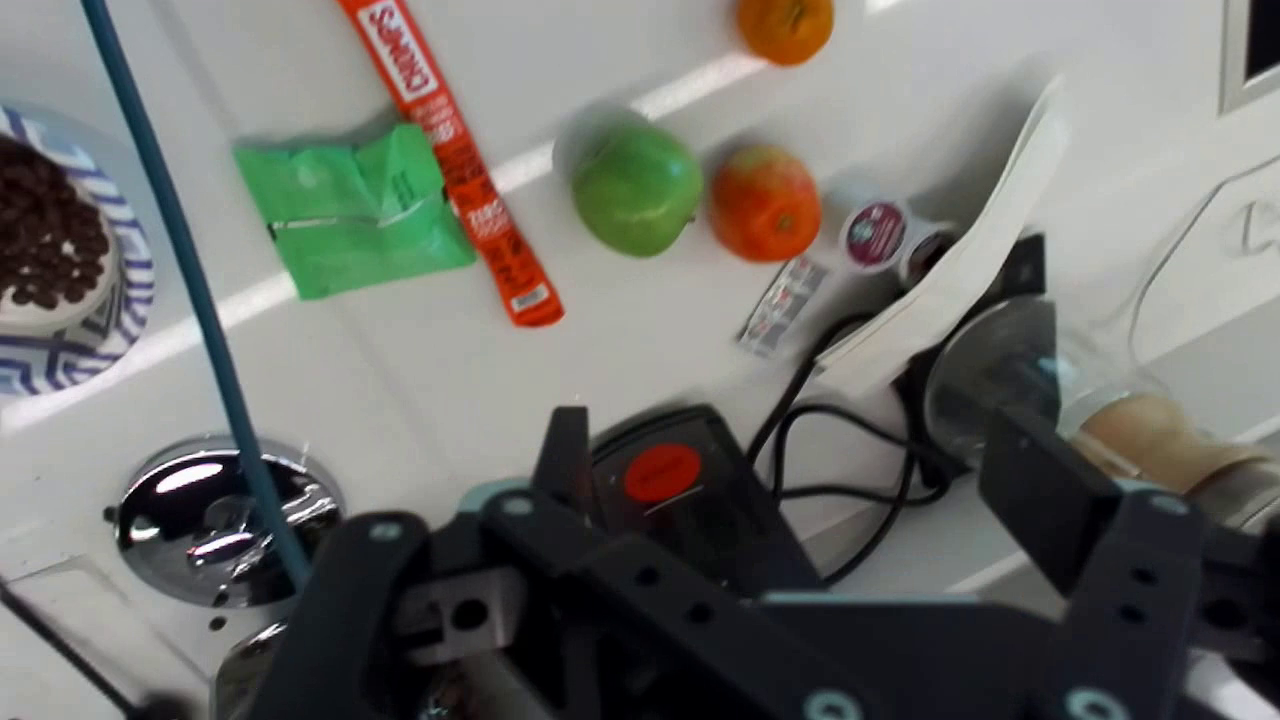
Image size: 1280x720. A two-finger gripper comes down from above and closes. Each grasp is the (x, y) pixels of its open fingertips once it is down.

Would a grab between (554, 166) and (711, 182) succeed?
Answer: Yes

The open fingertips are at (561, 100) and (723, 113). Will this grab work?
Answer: No

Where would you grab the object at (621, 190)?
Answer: [[574, 244], [692, 127]]

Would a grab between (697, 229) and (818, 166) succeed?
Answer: Yes

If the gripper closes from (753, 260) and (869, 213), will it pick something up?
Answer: No

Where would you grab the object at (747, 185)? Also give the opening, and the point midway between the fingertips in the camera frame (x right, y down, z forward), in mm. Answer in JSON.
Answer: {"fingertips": [[716, 263], [805, 141]], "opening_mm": 87, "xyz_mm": [68, -96, 440]}

